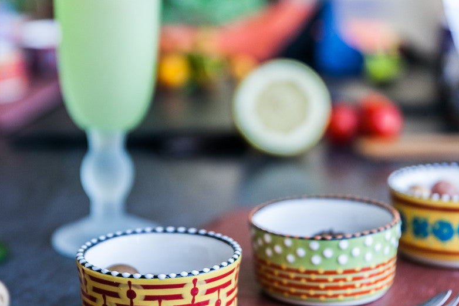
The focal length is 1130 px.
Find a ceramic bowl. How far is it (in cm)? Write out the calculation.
Location: (159, 288)
Opposite edges: (81, 292), (236, 285)
Apparent size = √((236 − 81)² + (292 − 285)²) = 155 px
Physical size ≈ 8.0 cm
Distance = focal length × physical size / apparent size = 1130 × 8.0 / 155 = 58.3 cm
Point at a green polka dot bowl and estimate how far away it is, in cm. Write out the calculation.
Location: (324, 249)
Opposite edges: (252, 247), (396, 251)
Apparent size = √((396 − 252)² + (251 − 247)²) = 144 px
Physical size ≈ 8.2 cm
Distance = focal length × physical size / apparent size = 1130 × 8.2 / 144 = 64.3 cm
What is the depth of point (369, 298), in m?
0.647
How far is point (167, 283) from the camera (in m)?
0.566
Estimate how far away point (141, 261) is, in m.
0.639
